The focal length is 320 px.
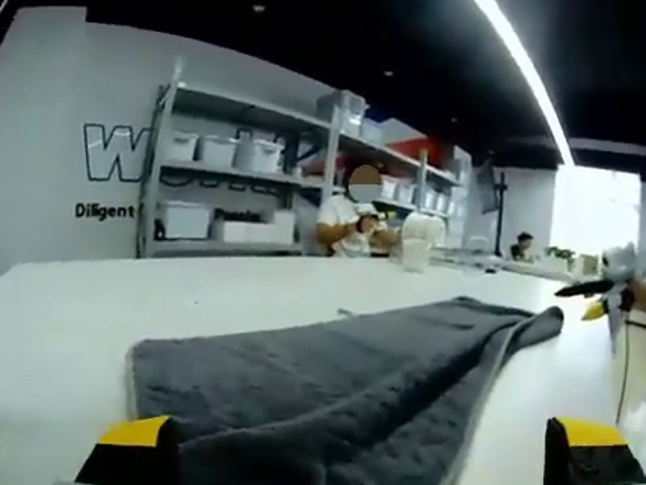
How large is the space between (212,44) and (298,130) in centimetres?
129.5

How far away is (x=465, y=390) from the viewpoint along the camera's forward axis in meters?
0.257

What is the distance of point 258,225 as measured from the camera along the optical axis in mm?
2648

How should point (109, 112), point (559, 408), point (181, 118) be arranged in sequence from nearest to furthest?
point (559, 408) < point (109, 112) < point (181, 118)

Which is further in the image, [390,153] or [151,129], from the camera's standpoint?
[390,153]

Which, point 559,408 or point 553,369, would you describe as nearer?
point 559,408

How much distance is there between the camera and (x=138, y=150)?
7.483 ft

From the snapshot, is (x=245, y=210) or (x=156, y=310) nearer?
(x=156, y=310)

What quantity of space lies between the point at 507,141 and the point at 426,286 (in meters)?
5.219

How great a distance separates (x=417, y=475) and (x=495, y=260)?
5.999ft

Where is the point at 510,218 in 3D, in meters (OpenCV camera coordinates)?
(3.561, -0.557, 5.387)

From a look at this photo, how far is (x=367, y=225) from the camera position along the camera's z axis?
1637 millimetres

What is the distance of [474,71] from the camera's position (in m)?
3.006

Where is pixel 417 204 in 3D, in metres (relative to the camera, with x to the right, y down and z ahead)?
(1.155, -0.484, 3.842)

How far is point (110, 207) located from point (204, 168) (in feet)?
2.904

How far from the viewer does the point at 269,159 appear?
8.154 feet

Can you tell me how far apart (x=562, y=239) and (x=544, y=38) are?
3.836 m

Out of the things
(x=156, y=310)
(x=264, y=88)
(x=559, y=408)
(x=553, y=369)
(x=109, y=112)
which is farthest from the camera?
(x=264, y=88)

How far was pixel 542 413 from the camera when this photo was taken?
21.3 centimetres

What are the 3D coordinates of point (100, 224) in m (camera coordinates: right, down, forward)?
(-1.801, -0.206, 2.130)

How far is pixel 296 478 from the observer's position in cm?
14.1

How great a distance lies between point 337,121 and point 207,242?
60.92 inches

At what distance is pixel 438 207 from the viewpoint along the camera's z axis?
4391 millimetres
